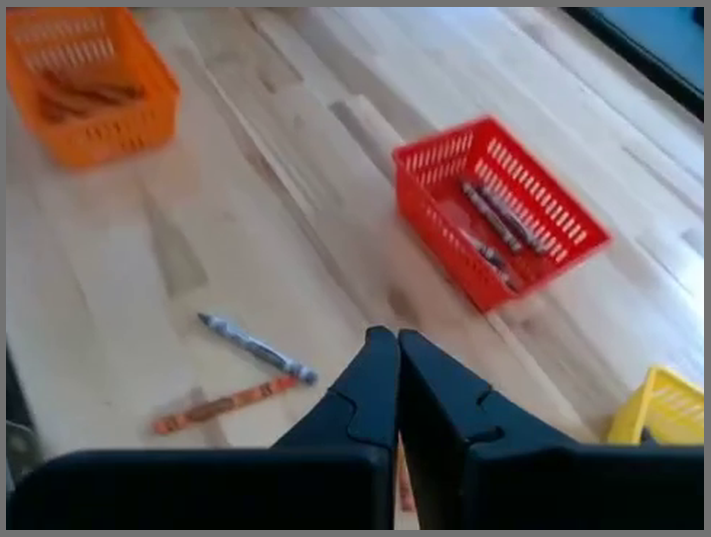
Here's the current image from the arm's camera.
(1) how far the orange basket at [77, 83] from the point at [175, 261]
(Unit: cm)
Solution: 21.7
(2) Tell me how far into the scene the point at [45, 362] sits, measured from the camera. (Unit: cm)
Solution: 30.5
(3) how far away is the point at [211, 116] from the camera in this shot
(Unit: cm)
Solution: 44.2
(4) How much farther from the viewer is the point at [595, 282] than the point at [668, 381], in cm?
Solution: 10.2
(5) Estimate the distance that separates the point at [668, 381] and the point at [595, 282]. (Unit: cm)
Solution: 11.9
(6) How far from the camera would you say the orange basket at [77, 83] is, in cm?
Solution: 43.0
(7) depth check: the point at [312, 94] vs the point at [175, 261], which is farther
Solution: point at [312, 94]
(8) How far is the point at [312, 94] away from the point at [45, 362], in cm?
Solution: 33.4
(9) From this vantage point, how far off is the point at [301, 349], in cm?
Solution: 33.6
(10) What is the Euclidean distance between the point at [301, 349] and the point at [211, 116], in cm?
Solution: 24.7
